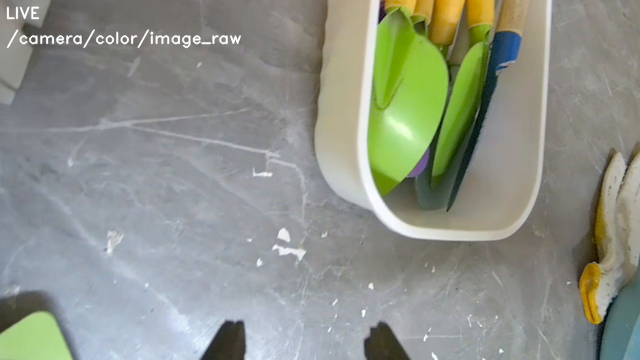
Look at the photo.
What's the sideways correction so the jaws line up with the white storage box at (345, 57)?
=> Right 2.6 cm
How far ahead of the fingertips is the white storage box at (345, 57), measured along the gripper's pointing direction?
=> 13.3 cm
